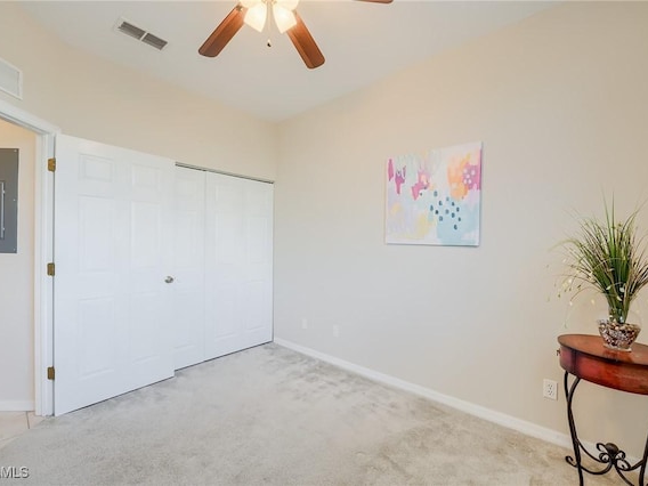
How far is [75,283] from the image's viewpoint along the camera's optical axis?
2406 millimetres

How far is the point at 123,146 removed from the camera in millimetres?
2760

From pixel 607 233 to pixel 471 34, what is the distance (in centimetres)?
170

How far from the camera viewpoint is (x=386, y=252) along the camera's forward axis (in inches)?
119

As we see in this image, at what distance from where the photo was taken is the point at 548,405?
2.18m

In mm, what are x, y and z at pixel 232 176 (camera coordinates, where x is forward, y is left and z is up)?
(3687, 1091, 788)

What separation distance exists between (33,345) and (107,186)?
1.37 meters

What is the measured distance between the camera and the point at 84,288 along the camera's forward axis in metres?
2.46

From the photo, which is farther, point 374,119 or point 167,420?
point 374,119

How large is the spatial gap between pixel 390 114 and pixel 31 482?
3.61 metres

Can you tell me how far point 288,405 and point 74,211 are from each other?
2.28 m

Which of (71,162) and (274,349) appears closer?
(71,162)

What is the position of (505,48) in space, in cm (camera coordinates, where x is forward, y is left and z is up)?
(234, -132, 142)

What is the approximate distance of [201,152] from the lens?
3334mm

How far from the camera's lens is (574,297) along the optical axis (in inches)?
82.1

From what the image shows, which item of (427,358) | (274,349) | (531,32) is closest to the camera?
(531,32)

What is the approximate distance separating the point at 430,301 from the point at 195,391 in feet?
7.21

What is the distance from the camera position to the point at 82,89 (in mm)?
2514

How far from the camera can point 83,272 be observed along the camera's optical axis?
245cm

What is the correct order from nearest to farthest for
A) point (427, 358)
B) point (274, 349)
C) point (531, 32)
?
point (531, 32), point (427, 358), point (274, 349)

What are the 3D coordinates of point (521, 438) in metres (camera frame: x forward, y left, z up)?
(2.19, -1.35, -1.34)

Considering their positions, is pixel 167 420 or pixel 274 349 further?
pixel 274 349

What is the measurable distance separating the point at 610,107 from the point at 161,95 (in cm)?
353
